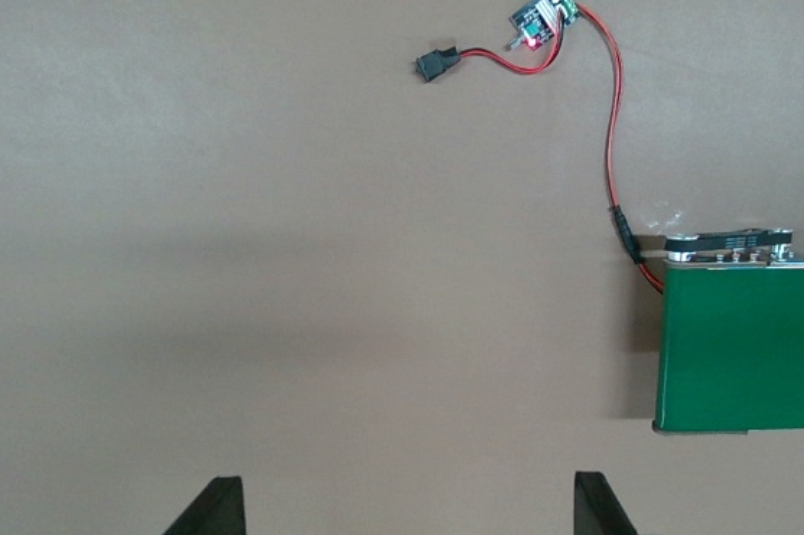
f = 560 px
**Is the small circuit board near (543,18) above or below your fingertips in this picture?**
above

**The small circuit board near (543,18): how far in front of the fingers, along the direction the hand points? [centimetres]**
about 33.7 centimetres

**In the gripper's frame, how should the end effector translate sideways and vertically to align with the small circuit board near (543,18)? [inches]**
3.6 inches right and 10.1 inches up

